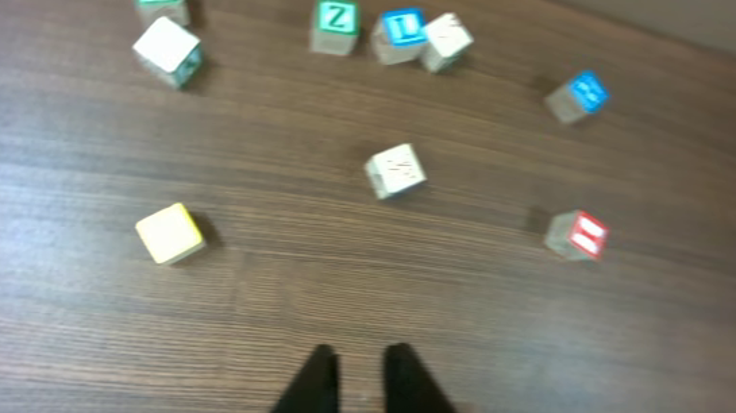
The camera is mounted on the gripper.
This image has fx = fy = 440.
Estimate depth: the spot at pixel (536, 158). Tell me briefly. The camera sees the spot at pixel (536, 158) at a depth of 389 millimetres.
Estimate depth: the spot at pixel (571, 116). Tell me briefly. The camera sees the spot at pixel (571, 116) at a depth of 391 millimetres.
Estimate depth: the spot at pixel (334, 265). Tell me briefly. The camera sees the spot at pixel (334, 265) at a depth of 328 millimetres.
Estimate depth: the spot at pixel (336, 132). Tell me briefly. The camera sees the spot at pixel (336, 132) at a depth of 348 millimetres.
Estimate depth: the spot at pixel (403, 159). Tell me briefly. The camera sees the spot at pixel (403, 159) at a depth of 323 millimetres.
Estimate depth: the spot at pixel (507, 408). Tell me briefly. The camera sees the spot at pixel (507, 408) at a depth of 340 millimetres.
